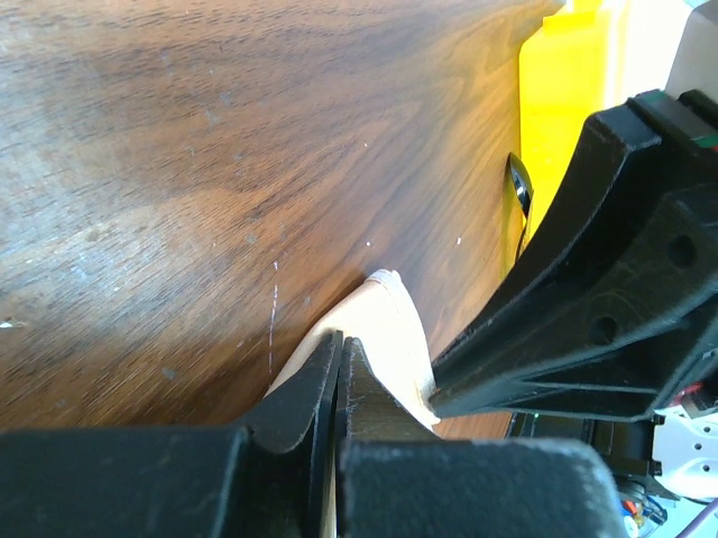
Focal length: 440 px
- Distance from camera: which is greater, point 536,141 or point 549,313? Answer in a sentence.
- Point 536,141 is the more distant one.
- Give me the range from the camera to point 457,397. Tell me briefly.
- Maybe 164 mm.
- What is the Euclidean distance between point 512,135 and point 457,397? Tell me briefly.
- approx 244 mm
- I want to know how far point 0,152 is from the camera. Tell me briefly.
- Close to 71 mm.
- Who's closer to the camera, point 512,135 or point 211,207? Tell me briefly.
- Point 211,207.
- What distance is there between point 0,152 and point 211,207? Tell me briefly.
- 43 mm or so.
